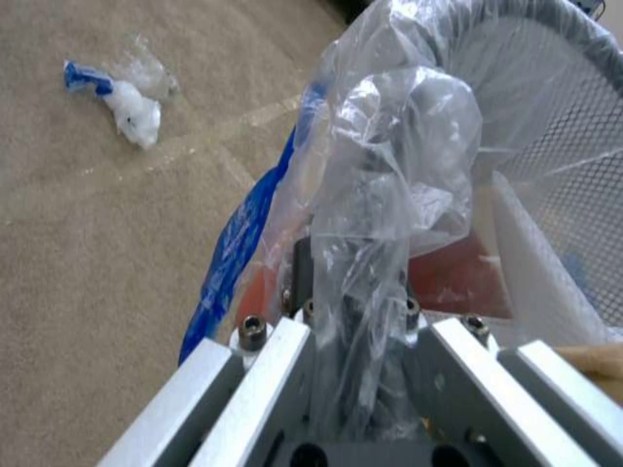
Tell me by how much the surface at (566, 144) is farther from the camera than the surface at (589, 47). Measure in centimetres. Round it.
4
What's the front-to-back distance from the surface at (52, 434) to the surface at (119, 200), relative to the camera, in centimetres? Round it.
18
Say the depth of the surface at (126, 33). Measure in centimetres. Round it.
74
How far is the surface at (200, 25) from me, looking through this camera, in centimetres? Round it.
96
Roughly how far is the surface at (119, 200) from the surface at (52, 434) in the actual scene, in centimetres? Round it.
27
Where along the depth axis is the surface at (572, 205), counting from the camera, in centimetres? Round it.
19
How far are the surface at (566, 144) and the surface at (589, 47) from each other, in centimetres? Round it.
5
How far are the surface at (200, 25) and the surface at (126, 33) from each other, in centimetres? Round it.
27
